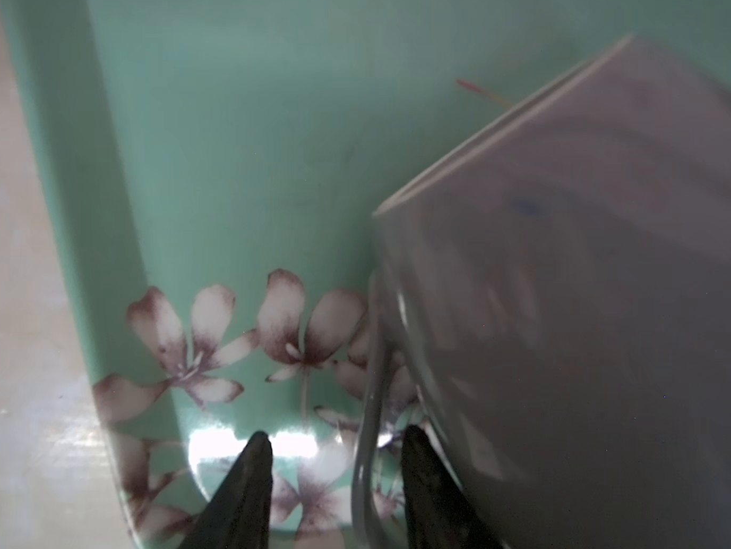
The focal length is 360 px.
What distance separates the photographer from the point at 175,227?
0.314 feet

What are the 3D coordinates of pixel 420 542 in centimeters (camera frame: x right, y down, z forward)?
(1.2, 5.5, 8.6)

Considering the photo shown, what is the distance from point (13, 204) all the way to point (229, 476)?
9.1cm

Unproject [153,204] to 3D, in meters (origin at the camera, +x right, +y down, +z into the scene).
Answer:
(-0.059, -0.018, 0.093)

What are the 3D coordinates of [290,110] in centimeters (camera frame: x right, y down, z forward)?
(-2.1, -4.3, 9.5)

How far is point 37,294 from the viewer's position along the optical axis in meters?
0.096

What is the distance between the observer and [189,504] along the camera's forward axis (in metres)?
0.108

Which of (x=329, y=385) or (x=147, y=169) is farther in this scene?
(x=329, y=385)

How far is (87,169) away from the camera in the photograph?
0.082 m

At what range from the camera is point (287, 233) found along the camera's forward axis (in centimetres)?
10.2

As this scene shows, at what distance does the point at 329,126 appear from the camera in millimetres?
98

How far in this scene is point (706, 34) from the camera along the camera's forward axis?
0.112 metres

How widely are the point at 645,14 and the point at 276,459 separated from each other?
0.551 ft

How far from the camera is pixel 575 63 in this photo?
10.6 cm

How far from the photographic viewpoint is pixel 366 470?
0.394 feet

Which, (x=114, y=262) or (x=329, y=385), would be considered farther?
(x=329, y=385)

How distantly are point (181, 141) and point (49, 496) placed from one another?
0.110m

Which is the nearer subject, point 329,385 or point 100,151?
point 100,151

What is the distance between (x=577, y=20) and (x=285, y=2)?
0.276ft

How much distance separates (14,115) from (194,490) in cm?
11.3
